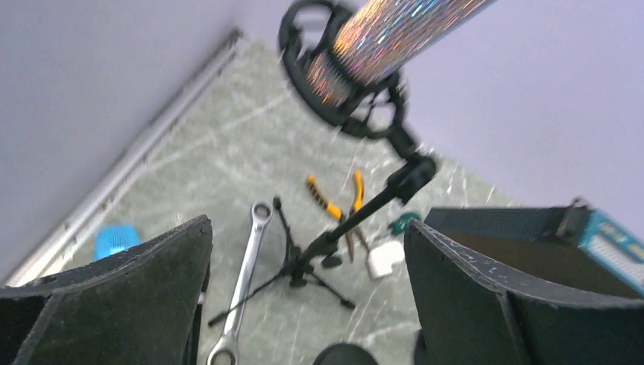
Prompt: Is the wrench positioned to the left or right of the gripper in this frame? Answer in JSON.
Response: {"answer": "left"}

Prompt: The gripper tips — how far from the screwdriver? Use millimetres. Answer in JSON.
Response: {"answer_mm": 436}

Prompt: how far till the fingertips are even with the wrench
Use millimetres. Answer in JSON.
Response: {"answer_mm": 200}

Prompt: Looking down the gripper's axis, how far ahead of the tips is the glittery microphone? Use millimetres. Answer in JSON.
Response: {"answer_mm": 80}

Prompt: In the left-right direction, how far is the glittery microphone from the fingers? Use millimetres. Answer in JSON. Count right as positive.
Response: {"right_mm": 41}

